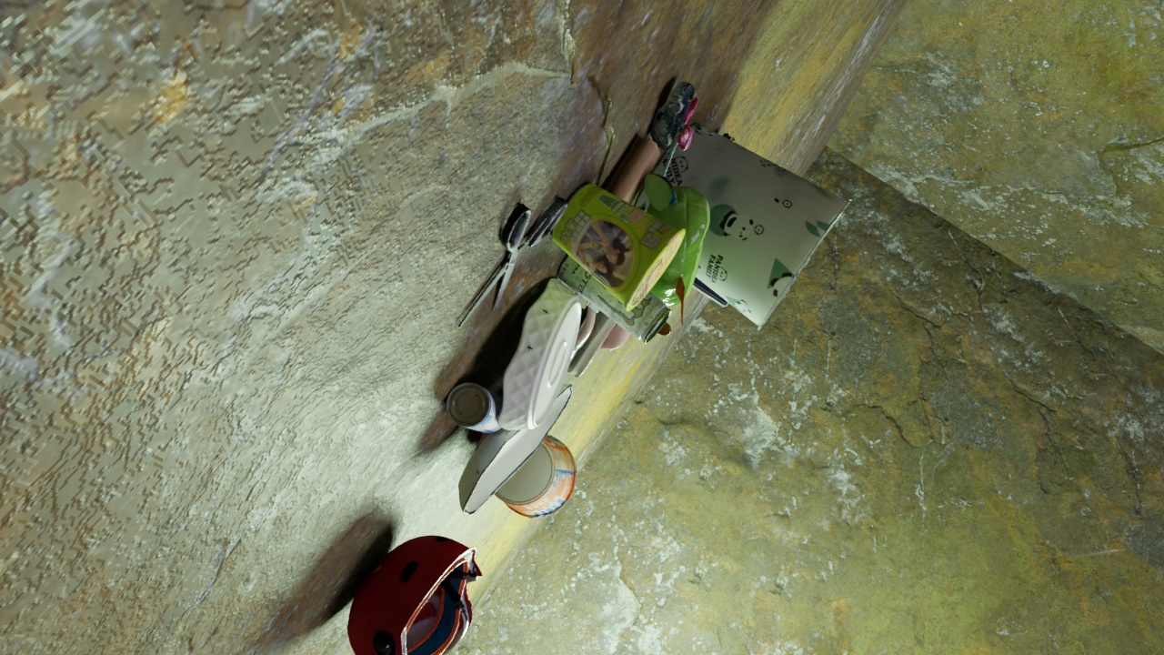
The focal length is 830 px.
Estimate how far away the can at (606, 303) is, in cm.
107.0
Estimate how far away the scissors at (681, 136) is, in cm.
110.3
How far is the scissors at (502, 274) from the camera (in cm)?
85.9
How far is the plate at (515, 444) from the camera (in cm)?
120.5
